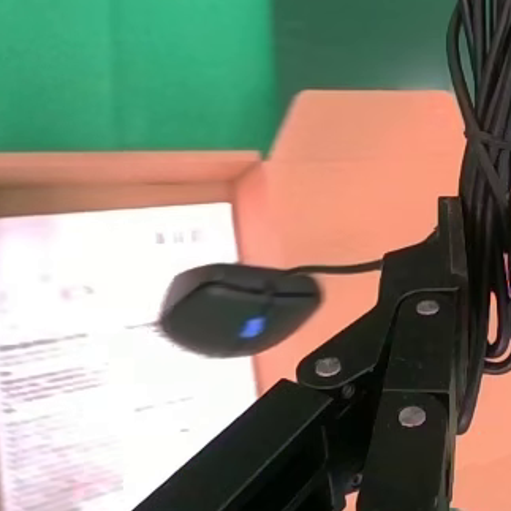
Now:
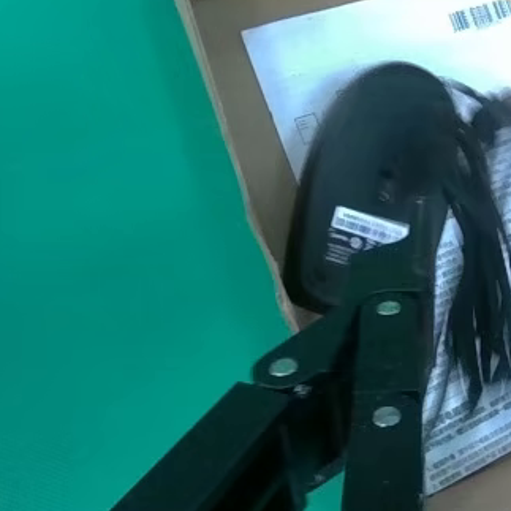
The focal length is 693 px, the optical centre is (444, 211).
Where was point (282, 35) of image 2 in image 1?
[8, 227]
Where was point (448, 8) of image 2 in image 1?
[153, 229]
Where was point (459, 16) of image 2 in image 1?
[160, 235]
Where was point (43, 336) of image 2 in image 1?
out of view
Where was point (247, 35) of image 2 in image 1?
out of view
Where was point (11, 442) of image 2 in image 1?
out of view
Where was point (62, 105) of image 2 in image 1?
out of view
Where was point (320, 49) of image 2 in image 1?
[38, 243]
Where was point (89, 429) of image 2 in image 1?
out of view
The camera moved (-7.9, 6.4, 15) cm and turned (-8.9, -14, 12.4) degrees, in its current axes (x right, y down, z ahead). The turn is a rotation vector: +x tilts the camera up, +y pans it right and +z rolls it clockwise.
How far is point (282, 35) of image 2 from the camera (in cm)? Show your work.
Same point in image 1: (8, 227)
Lens distortion: small
Without the rotation = (8, 227) rotated by (8.9, 14, -12.4) degrees = (217, 190)
Shift in y = 190 − 35 = 155 px
Pixels from centre = 190 − 211 = -21 px
Depth = (focal length × move down − pixels from centre × move ahead) ÷ shift = (693 × 6.4 − (-21) × 15) ÷ 155 = (4435.2 − (-315)) ÷ 155 = 4750.2 ÷ 155 = 30.6 cm
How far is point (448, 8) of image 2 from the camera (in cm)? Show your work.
Same point in image 1: (153, 229)
Lens distortion: small
Without the rotation = (153, 229) rotated by (8.9, 14, -12.4) degrees = (334, 164)
Shift in y = 164 − 8 = 156 px
Pixels from centre = 164 − 211 = -47 px
Depth = (focal length × move down − pixels from centre × move ahead) ÷ shift = (693 × 6.4 − (-47) × 15) ÷ 156 = (4435.2 − (-705)) ÷ 156 = 5140.2 ÷ 156 = 32.9 cm
